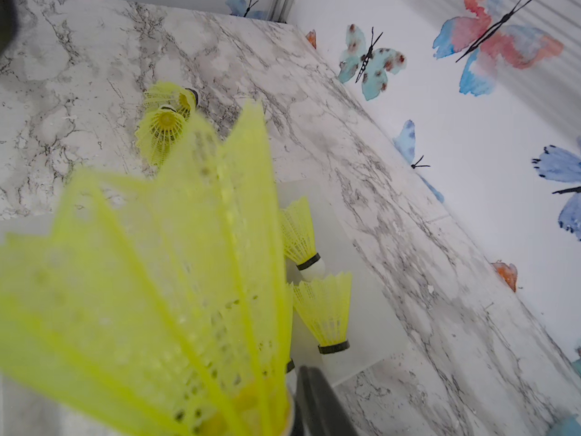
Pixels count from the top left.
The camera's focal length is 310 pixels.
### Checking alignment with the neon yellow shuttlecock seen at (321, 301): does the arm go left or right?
right

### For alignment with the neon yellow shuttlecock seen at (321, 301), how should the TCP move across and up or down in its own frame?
right 6.0 cm, down 9.1 cm

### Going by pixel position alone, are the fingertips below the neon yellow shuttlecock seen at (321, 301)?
yes

